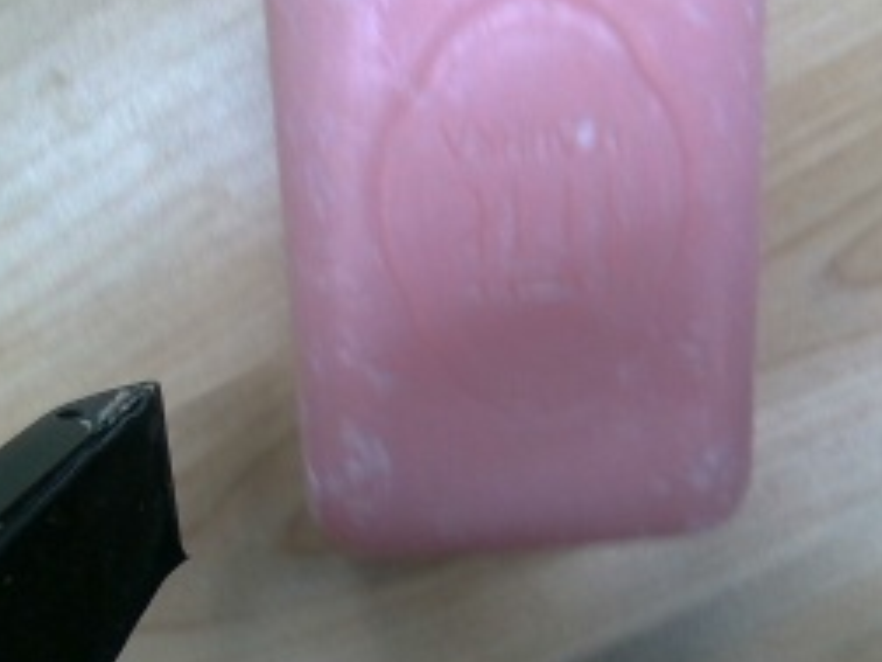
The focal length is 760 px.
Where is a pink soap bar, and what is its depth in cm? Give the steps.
Position in the image: (519, 117)
Endpoints: (292, 266), (754, 266)
Apparent size = 754 - 292 = 462 px
Physical size: about 5.0 cm
Depth = focal length * physical size / apparent size = 760 * 5.0 / 462 = 8.2 cm
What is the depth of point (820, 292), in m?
0.11
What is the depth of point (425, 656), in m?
0.12
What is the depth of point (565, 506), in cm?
8.6
